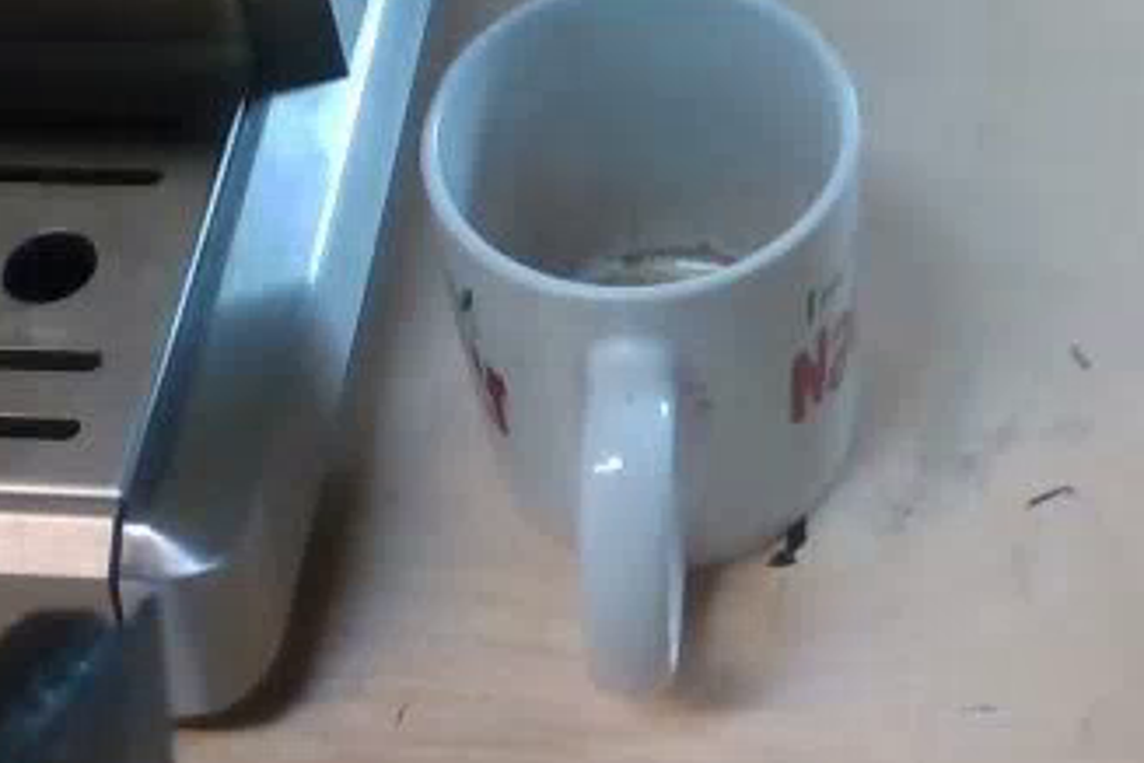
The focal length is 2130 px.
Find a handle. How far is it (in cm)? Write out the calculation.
Pixel: (624, 516)
Edges: (578, 518), (680, 518)
Apparent span = 680 − 578 = 102 px
Physical span ≈ 1.8 cm
Distance from the camera = focal length × physical span ÷ apparent span = 2130 × 1.8 ÷ 102 = 37.6 cm
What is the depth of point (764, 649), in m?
0.430
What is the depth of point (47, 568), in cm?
39.2
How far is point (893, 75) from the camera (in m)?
0.528
